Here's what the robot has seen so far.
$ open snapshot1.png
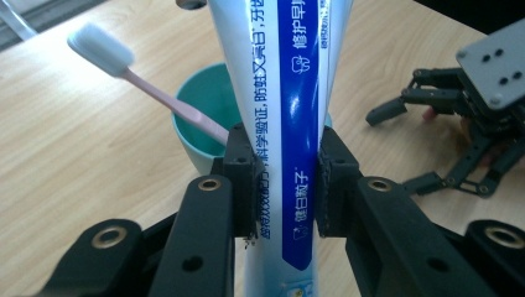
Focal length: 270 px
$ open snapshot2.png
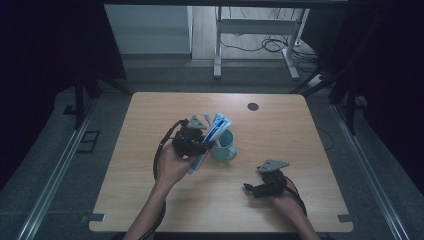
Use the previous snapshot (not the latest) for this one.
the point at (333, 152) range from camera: 3.5 inches
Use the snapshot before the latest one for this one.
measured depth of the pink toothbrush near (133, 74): 5.9 inches
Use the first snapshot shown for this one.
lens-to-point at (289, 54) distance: 3.2 inches
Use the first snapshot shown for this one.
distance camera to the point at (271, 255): 3.8 inches
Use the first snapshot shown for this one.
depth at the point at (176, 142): 11.1 inches
